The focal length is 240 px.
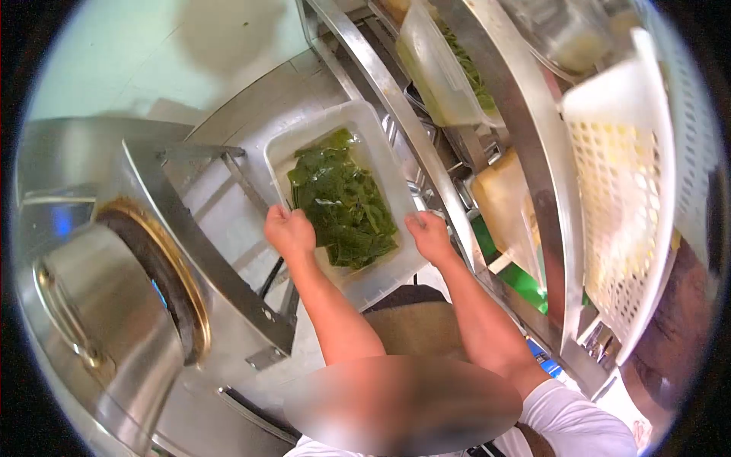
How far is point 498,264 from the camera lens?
507 millimetres

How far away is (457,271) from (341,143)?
1.191 feet

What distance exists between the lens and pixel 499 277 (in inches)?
20.06

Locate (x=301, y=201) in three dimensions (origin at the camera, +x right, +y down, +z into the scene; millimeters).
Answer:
(-152, -48, 533)

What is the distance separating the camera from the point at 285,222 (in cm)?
36.2

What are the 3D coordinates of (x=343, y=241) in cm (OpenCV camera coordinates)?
(-5.8, 4.6, 57.0)

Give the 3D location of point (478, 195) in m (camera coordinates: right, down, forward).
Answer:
(0.232, -0.057, 0.448)

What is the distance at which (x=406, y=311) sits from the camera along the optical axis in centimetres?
52.4

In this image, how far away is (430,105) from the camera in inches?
15.12

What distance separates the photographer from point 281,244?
0.348 m

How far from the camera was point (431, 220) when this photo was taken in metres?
0.424

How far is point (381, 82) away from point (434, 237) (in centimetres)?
30.7

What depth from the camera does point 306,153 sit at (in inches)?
19.81

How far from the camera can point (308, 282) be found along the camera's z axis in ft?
1.091
